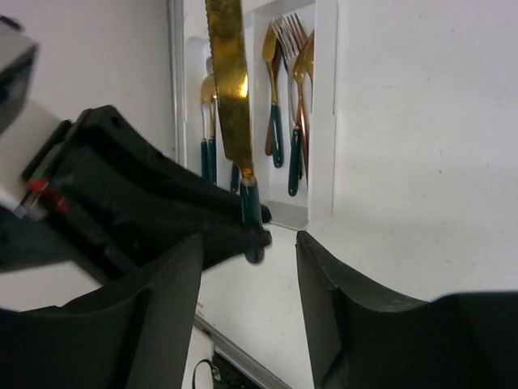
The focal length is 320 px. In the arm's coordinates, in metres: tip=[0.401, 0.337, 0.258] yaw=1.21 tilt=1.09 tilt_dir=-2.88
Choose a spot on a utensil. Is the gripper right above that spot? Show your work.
Utensil: at (232, 54)
Spot straight below the gripper: (433, 204)
Gap right in the image: about -0.007 m
Gap up in the image: about 0.085 m
Image right, in the arm's axes = (cos(yaw), sin(yaw)) = (cos(1.21), sin(1.21)) = (0.353, 0.936)
Image up, in the arm's axes = (-sin(yaw), cos(yaw)) = (-0.936, 0.353)
Move = gap right * image right + gap up * image up = -0.007 * (0.353, 0.936) + 0.085 * (-0.936, 0.353) = (-0.082, 0.023) m
Target = tip + move = (0.401, 0.337) + (-0.082, 0.023) = (0.319, 0.360) m
Length of the move = sqrt((-0.082)^2 + 0.023^2) = 0.085 m
Lined up (within 0.02 m)? 0.085 >= 0.02, so no
